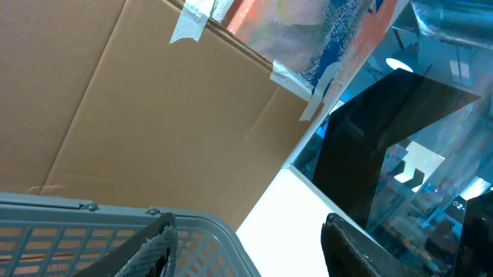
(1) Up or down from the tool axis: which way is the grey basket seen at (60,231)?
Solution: down
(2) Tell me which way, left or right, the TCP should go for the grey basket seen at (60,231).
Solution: left
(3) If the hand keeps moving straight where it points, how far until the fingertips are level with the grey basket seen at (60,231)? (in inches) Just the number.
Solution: 7.4
